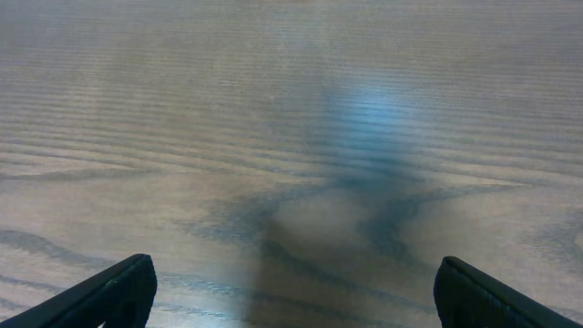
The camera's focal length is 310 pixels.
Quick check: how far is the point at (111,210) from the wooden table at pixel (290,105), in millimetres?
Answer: About 147 millimeters
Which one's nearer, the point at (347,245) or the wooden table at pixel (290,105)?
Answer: The point at (347,245)
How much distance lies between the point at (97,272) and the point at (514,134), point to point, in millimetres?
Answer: About 298 millimeters
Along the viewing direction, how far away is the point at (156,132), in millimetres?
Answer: About 232 millimeters
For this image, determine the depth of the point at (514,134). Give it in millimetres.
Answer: About 216 millimeters
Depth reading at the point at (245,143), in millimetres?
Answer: About 224 millimeters
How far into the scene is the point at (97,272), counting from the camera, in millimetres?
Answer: About 193 millimeters
